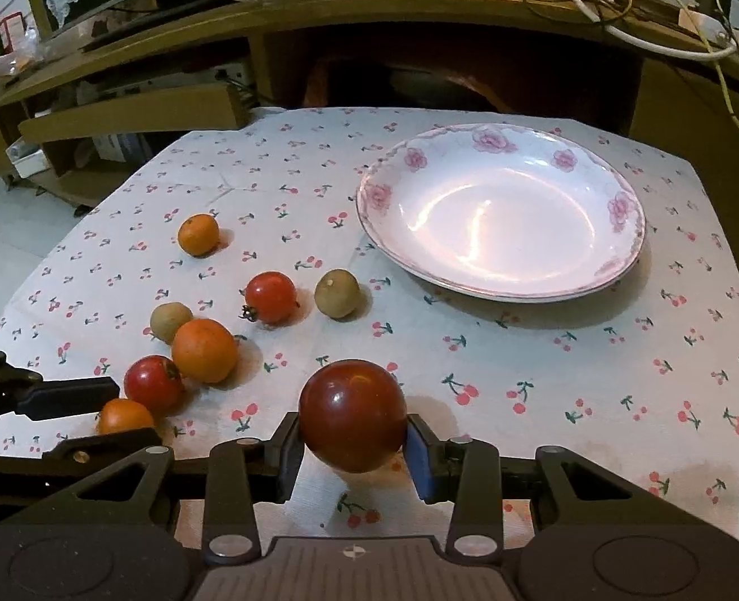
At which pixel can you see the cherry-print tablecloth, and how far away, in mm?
[550,377], 188 mm

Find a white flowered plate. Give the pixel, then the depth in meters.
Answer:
(500, 211), 0.265 meters

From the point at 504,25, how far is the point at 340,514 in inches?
15.50

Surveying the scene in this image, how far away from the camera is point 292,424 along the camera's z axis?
0.122 meters

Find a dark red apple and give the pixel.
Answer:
[354,415]

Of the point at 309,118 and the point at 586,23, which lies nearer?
the point at 586,23

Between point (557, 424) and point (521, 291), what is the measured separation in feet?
0.253

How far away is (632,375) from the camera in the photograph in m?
0.179

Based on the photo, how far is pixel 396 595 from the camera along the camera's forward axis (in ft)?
0.146

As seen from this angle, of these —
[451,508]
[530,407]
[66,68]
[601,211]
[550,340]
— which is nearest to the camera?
[451,508]

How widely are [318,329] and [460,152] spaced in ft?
0.575

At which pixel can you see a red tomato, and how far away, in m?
[153, 382], 0.187 m

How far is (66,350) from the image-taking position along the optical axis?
23.5 centimetres

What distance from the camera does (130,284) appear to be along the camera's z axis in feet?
0.896

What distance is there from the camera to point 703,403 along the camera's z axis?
159 millimetres

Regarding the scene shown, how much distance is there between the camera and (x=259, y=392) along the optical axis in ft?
0.671

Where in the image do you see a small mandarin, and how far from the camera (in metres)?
(197, 233), 0.272 metres

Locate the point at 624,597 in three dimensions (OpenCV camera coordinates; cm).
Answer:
(3.5, 3.9, 3.7)

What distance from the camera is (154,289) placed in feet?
0.876

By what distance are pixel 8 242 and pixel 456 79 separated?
49.82 inches

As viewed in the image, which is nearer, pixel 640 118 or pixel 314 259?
pixel 314 259

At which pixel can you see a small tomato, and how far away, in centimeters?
[269,296], 22.2 centimeters

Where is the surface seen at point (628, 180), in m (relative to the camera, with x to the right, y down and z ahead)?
(0.213, -0.100, 0.285)
